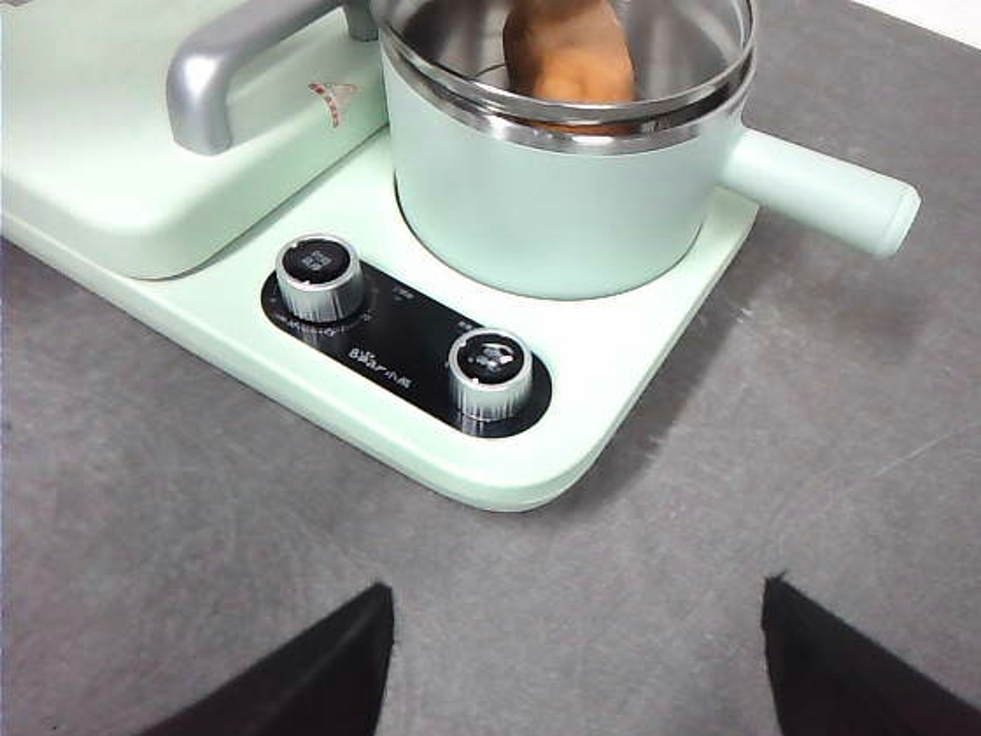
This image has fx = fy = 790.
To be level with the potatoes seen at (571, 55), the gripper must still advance 25.1 cm.
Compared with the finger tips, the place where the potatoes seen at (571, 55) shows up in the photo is higher.
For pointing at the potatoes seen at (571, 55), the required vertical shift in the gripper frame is up.
